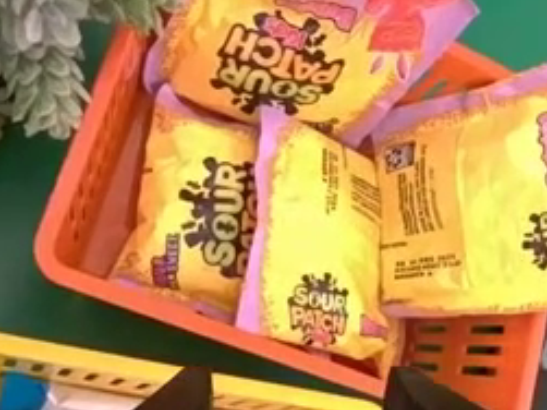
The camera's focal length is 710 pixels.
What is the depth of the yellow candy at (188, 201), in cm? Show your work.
Physical size: about 3.8 cm
Edges: (140, 189), (254, 218)
Apparent size = sqrt((254 - 140)^2 + (218 - 189)^2) = 118 px
Depth = focal length * physical size / apparent size = 710 * 3.8 / 118 = 22.9 cm
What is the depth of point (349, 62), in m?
0.219
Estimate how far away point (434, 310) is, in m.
0.235
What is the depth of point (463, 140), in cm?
22.8
